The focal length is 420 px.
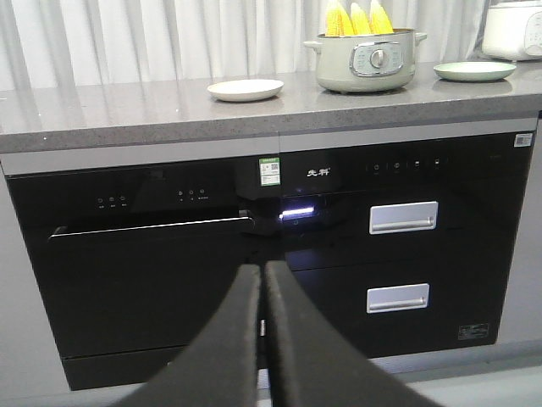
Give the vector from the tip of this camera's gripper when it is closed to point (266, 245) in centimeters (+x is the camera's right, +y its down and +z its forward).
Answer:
(1.4, 11.3, 89.9)

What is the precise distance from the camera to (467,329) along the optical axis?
117.9 centimetres

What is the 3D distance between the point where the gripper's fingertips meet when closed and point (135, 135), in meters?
0.820

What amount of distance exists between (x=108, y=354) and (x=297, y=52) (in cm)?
109.7

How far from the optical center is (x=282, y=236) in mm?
1015

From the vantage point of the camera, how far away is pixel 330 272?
1.069 metres

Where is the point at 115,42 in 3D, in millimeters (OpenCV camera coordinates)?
(-483, -479, 1412)

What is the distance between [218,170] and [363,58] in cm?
41.3

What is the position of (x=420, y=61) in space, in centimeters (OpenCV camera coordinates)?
(57.5, -44.9, 151.7)

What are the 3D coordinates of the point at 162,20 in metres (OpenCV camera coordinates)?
(-0.324, -0.547, 1.395)

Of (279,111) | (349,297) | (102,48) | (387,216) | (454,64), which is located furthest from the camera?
(102,48)

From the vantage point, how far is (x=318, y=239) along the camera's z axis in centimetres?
102.8

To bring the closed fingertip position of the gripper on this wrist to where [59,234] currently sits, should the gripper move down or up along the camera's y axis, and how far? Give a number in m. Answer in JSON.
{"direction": "down", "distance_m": 0.076}

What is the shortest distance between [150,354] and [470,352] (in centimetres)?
89.9

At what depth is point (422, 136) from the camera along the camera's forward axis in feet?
3.148

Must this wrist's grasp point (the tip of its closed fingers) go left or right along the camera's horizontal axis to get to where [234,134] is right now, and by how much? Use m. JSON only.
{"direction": "left", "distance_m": 0.057}

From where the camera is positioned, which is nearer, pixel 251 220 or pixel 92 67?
pixel 251 220

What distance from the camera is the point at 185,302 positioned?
1056mm

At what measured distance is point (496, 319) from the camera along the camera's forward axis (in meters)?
1.172

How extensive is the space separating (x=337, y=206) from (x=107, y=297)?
1.962 feet

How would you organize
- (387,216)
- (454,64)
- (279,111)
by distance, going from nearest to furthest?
1. (279,111)
2. (387,216)
3. (454,64)

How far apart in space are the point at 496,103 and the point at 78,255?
3.249 ft

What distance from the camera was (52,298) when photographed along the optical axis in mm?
1011

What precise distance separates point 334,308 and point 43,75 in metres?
1.214

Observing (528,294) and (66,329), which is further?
(528,294)

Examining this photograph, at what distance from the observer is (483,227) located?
3.450 ft
